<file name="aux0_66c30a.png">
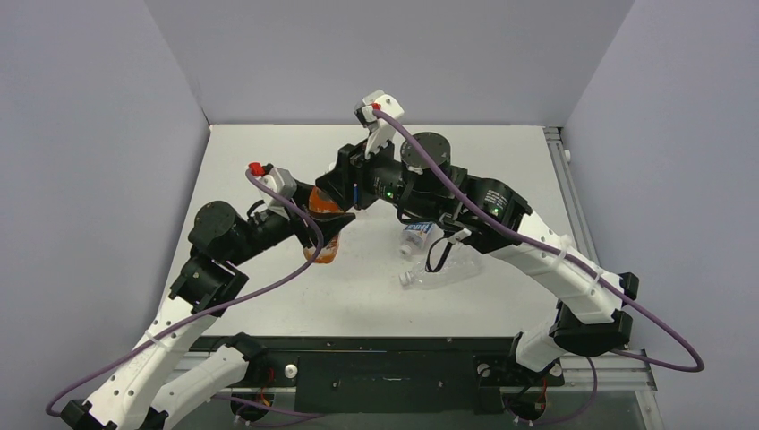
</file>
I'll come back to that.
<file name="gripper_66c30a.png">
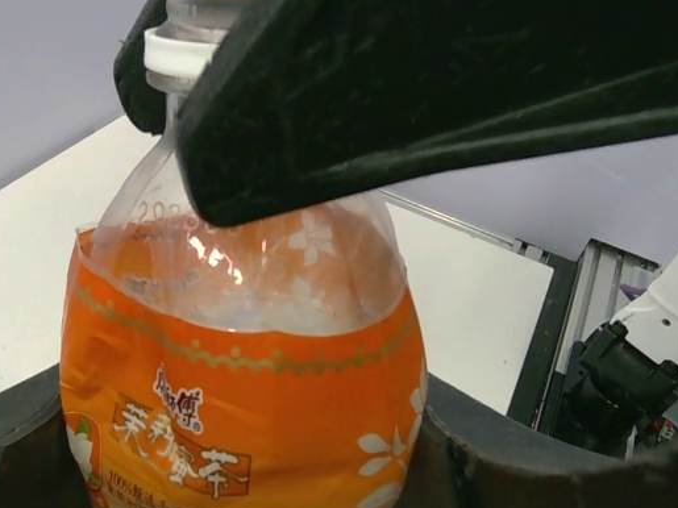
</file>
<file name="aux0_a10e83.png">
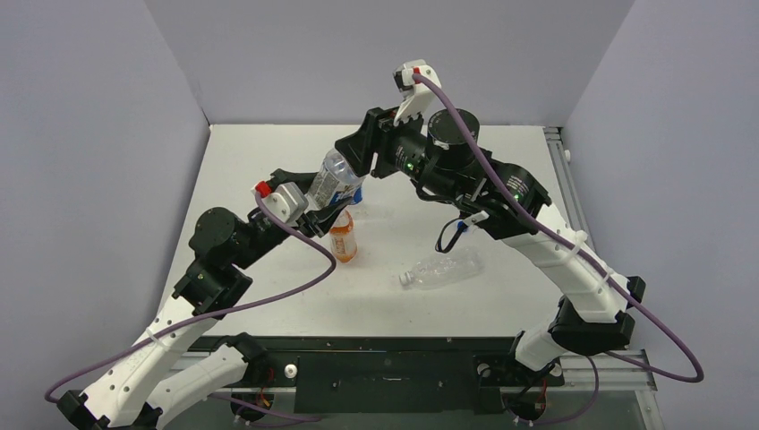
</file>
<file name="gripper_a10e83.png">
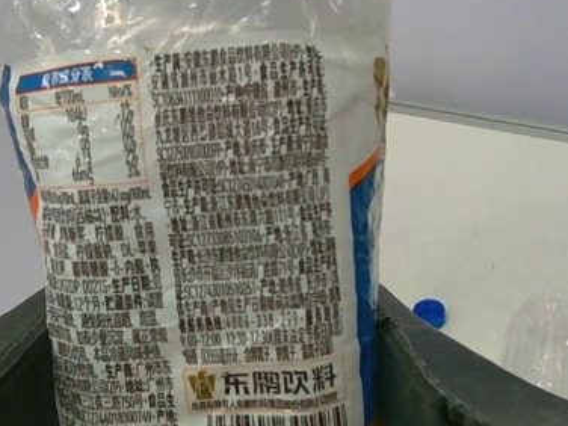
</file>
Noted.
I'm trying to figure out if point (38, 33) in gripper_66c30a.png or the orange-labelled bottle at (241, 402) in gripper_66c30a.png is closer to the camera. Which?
The nearer one is the orange-labelled bottle at (241, 402) in gripper_66c30a.png.
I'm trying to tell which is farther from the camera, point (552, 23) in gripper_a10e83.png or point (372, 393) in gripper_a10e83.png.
point (552, 23) in gripper_a10e83.png
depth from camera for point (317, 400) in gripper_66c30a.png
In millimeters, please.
The depth is 71 mm.
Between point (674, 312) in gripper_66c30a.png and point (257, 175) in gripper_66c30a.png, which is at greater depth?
Point (674, 312) in gripper_66c30a.png is further away.
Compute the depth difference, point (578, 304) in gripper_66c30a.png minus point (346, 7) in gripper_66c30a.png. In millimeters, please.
Roughly 693 mm farther from the camera.
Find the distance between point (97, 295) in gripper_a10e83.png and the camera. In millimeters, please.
Looks like 91 mm.
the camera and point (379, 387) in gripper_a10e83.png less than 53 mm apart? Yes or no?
No
